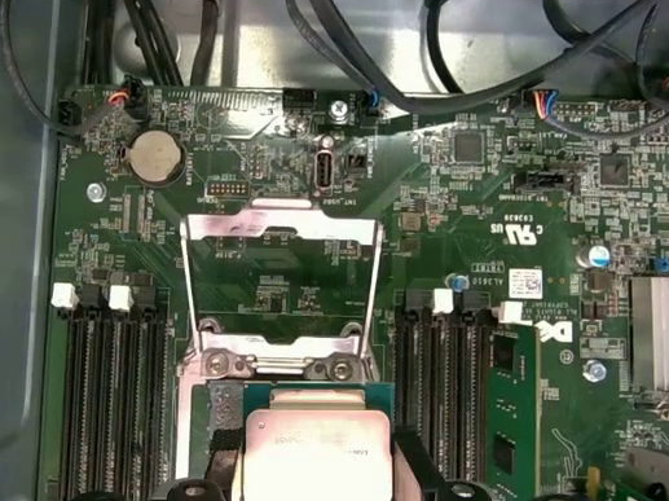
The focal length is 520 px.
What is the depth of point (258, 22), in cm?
22.2
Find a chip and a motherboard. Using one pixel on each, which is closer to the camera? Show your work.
Chip: at (504, 448), depth ≈ 17.5 cm
Motherboard: at (484, 267), depth ≈ 19.9 cm
Comparison: 17.5 < 19.9
Closer to the camera: chip
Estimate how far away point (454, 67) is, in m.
0.219
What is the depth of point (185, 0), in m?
0.226
